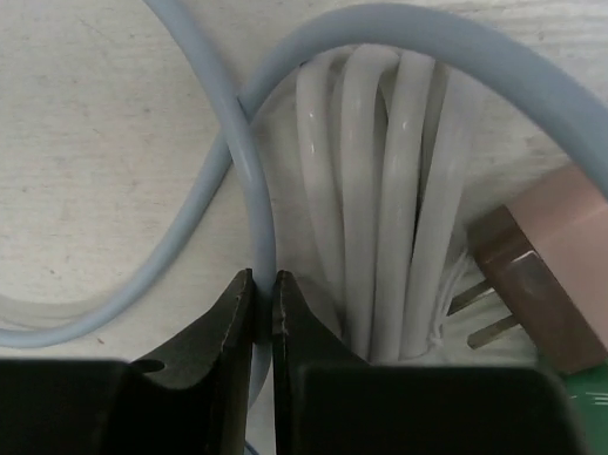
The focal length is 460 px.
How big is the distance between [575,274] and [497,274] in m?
0.017

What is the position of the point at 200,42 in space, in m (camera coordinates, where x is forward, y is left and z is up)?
(0.135, 0.031, 0.055)

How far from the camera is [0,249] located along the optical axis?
185mm

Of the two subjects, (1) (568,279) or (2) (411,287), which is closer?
(1) (568,279)

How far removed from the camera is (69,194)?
0.167 m

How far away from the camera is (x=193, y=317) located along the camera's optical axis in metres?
0.171

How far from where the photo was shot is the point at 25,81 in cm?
15.6

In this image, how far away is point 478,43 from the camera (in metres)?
0.114

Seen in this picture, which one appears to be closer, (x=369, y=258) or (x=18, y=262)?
(x=369, y=258)

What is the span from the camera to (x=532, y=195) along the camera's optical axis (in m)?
0.119

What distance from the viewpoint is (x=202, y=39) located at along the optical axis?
136 mm

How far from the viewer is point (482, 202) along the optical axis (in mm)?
132

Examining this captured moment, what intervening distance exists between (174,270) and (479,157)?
0.356 feet

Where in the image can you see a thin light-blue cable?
[174,243]

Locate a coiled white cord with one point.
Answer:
(378, 167)

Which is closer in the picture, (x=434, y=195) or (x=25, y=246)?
(x=434, y=195)

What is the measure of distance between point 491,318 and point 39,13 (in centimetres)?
17.4

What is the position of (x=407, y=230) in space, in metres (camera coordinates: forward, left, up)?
(0.131, -0.029, -0.001)

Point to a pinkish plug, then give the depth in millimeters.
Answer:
(549,283), 111 millimeters

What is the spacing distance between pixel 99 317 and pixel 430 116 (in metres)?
0.142
